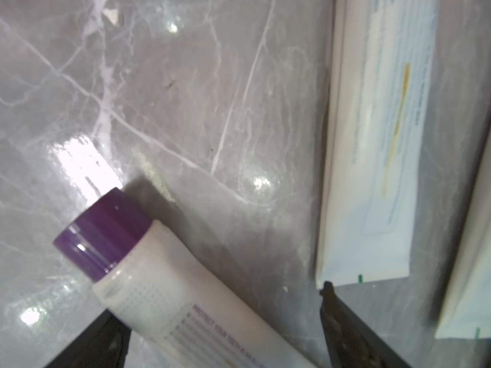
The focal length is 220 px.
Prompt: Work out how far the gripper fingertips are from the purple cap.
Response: 5.8 centimetres

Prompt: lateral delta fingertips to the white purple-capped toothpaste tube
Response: 2.6 centimetres left

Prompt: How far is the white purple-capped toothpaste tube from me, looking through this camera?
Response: 7.6 centimetres

